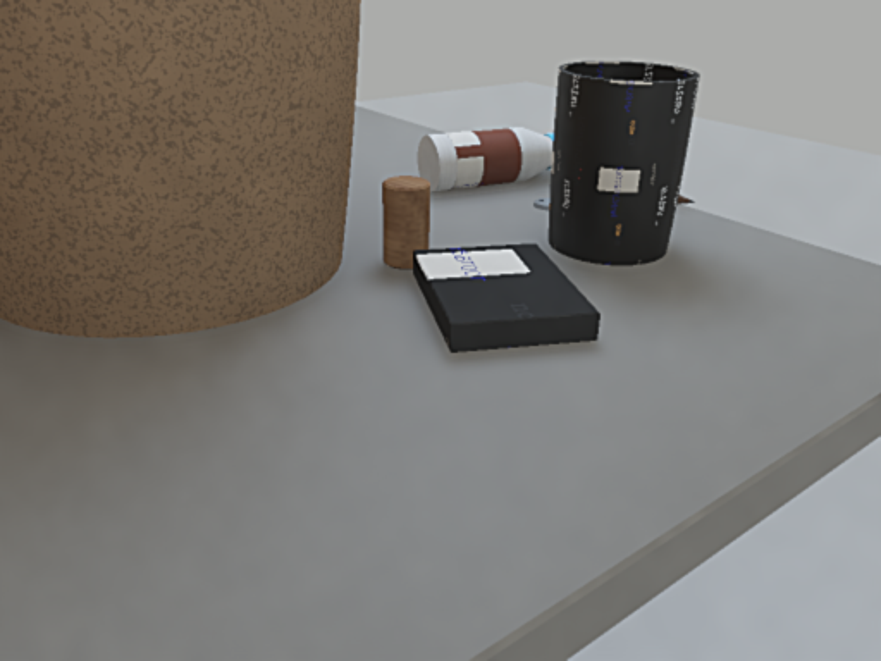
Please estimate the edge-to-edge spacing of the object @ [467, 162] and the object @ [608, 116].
about 9.4 cm
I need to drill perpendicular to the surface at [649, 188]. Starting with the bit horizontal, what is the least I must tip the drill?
about 2°
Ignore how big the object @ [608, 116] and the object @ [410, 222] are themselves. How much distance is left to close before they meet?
about 8.4 cm
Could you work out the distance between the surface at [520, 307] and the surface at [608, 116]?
about 13.9 cm
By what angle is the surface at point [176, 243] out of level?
about 83°
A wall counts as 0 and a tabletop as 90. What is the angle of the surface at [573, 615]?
about 0°
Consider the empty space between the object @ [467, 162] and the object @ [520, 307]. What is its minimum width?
about 15.1 cm
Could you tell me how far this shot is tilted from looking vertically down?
about 63°
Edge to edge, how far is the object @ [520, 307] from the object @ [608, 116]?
about 3.0 cm
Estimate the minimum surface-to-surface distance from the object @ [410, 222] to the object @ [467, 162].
about 12.2 cm
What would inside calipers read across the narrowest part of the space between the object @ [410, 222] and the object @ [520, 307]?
about 0.8 cm
